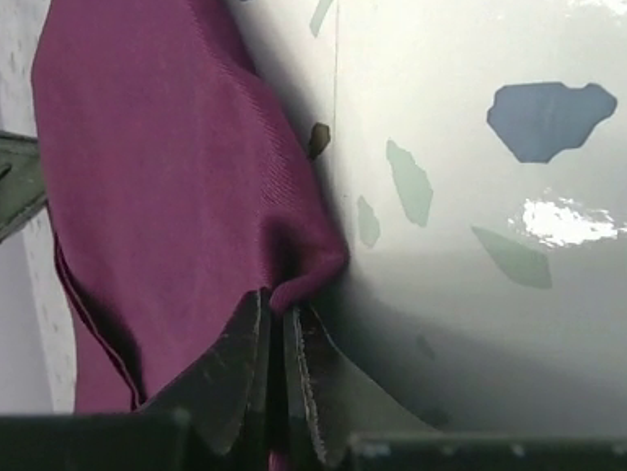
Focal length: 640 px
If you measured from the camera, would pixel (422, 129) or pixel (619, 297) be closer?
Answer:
pixel (619, 297)
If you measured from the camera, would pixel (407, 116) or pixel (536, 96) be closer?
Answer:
pixel (536, 96)
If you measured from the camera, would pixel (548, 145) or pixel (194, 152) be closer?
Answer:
pixel (548, 145)
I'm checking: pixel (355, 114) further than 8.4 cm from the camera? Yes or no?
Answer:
yes
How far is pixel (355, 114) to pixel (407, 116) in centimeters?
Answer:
1.5
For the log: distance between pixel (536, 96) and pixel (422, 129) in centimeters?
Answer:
2.3
